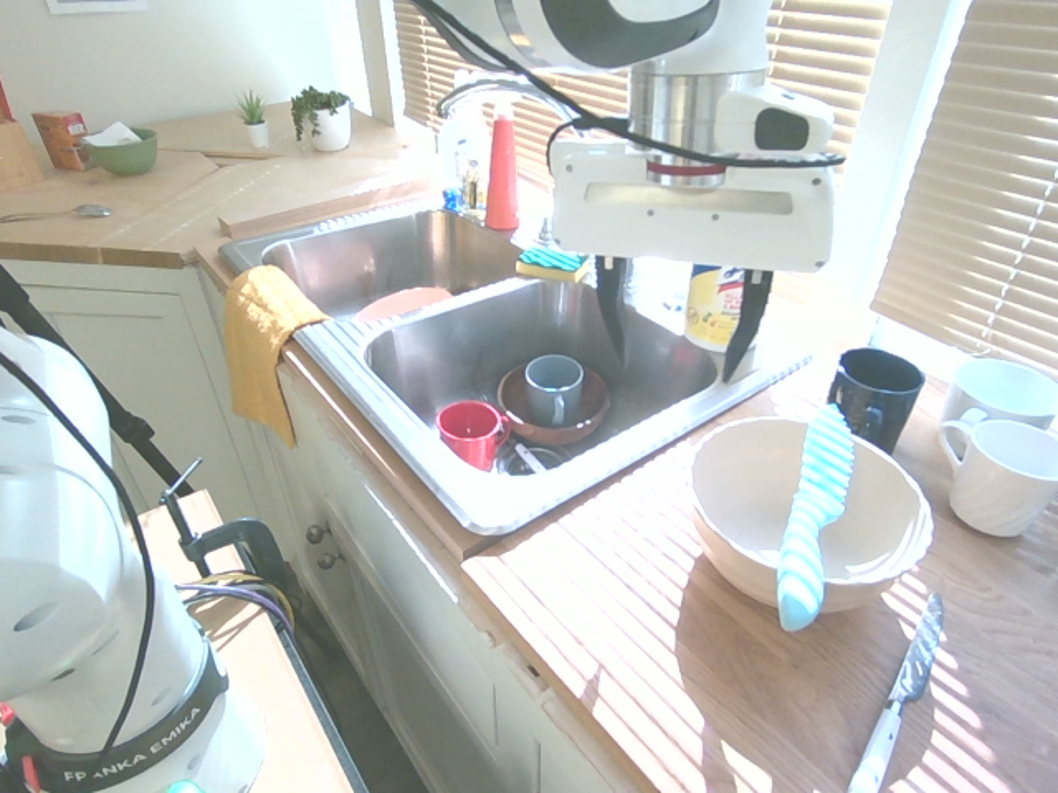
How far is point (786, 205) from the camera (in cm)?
42.1
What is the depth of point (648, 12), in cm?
32.4
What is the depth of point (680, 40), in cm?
35.1
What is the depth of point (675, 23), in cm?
33.4
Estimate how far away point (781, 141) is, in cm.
38.9
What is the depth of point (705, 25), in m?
0.351
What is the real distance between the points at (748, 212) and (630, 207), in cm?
8.0
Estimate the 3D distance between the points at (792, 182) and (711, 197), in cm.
5.1
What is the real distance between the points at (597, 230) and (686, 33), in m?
0.154
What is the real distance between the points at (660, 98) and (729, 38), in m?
0.048
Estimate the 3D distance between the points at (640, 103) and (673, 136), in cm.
3.1
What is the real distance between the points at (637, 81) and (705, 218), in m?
0.100
